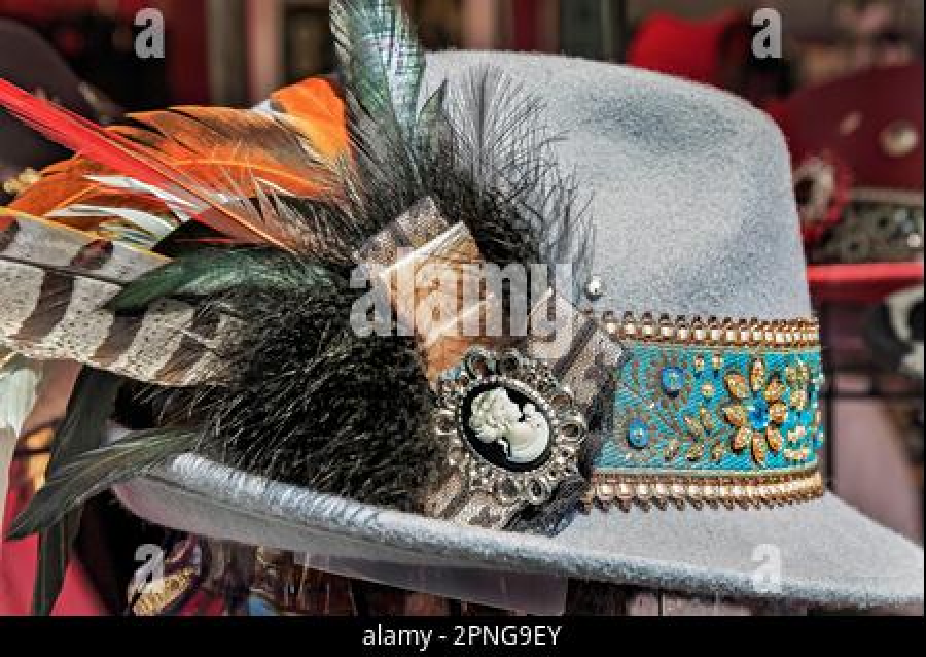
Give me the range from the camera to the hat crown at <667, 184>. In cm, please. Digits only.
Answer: 53.7
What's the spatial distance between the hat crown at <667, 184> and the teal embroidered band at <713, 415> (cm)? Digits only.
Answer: 6.1
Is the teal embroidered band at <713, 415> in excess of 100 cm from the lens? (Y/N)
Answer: N
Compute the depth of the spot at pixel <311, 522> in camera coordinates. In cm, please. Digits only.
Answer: 49.8
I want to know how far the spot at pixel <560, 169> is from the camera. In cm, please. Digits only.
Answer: 52.5
